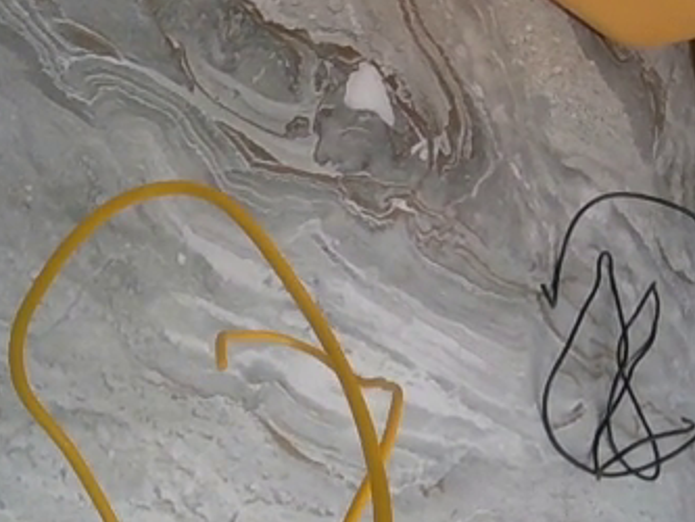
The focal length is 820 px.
Query: Measured from the camera, is the spot at (332, 502) farther than the spot at (574, 506)? Reply YES or NO.
Result: NO.
Query: How far would I have to move to get from the spot at (426, 147) to the spot at (677, 466) in a straight line?
Result: 20.3 cm.
Query: Can you see whether the spot at (426, 147) or the spot at (65, 120) is farther from the camera?
Result: The spot at (426, 147).
